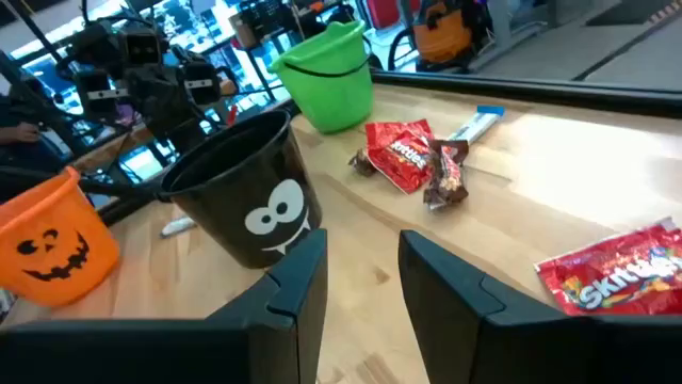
In a per-half count of items, which half's total, left or right, does the black cup not add to?
Answer:
Right
If the black cup slid a bit rightward in the camera's view, would the room between it and the gripper become smaller or larger?
Answer:
Smaller
